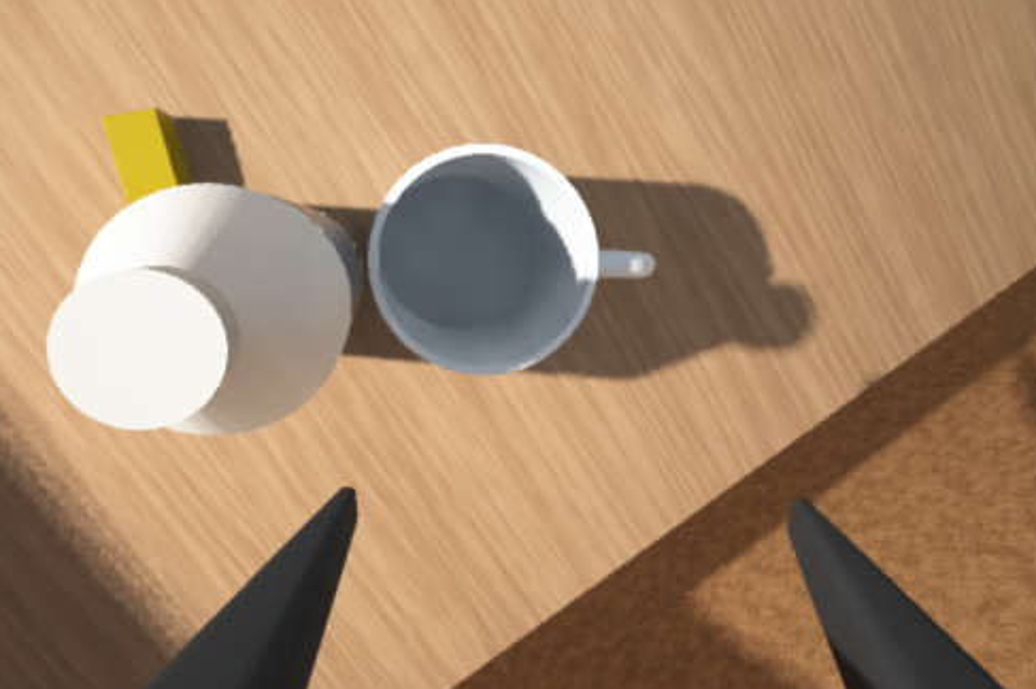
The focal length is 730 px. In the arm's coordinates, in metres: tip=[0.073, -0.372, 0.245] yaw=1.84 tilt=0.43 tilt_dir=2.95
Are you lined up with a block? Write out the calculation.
Block: at (145, 152)
Going straight down, the gripper lands at: (459, 339)
Gap right in the image ≈ -0.131 m
Gap up in the image ≈ 0.081 m
Image right, in the arm's axes = (cos(yaw), sin(yaw)) = (cos(1.84), sin(1.84)) = (-0.266, 0.964)
Image up, in the arm's axes = (-sin(yaw), cos(yaw)) = (-0.964, -0.266)
Move = gap right · image right + gap up · image up = -0.131 · (-0.266, 0.964) + 0.081 · (-0.964, -0.266) = (-0.043, -0.148) m
Goal = tip + move = (0.073, -0.372) + (-0.043, -0.148) = (0.030, -0.520) m
Length of the move = √((-0.043)² + (-0.148)²) = 0.154 m
Lined up (within 0.02 m)? 0.154 ≥ 0.02, so no
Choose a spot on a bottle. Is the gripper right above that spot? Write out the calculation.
Bottle: at (184, 324)
Going straight down, the gripper lands at: (459, 339)
Gap right in the image ≈ -0.073 m
Gap up in the image ≈ 0.034 m
Image right, in the arm's axes = (cos(yaw), sin(yaw)) = (cos(1.84), sin(1.84)) = (-0.266, 0.964)
Image up, in the arm's axes = (-sin(yaw), cos(yaw)) = (-0.964, -0.266)
Move = gap right · image right + gap up · image up = -0.073 · (-0.266, 0.964) + 0.034 · (-0.964, -0.266) = (-0.013, -0.079) m
Goal = tip + move = (0.073, -0.372) + (-0.013, -0.079) = (0.060, -0.451) m
Length of the move = √((-0.013)² + (-0.079)²) = 0.080 m
Lined up (within 0.02 m)? 0.080 ≥ 0.02, so no
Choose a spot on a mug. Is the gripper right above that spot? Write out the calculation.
Mug: at (488, 260)
Going straight down, the gripper lands at: (459, 339)
Gap right in the image ≈ 0.013 m
Gap up in the image ≈ 0.039 m
Image right, in the arm's axes = (cos(yaw), sin(yaw)) = (cos(1.84), sin(1.84)) = (-0.266, 0.964)
Image up, in the arm's axes = (-sin(yaw), cos(yaw)) = (-0.964, -0.266)
Move = gap right · image right + gap up · image up = 0.013 · (-0.266, 0.964) + 0.039 · (-0.964, -0.266) = (-0.041, 0.002) m
Goal = tip + move = (0.073, -0.372) + (-0.041, 0.002) = (0.032, -0.370) m
Length of the move = √((-0.041)² + 0.002²) = 0.041 m
Lined up (within 0.02 m)? 0.041 ≥ 0.02, so no
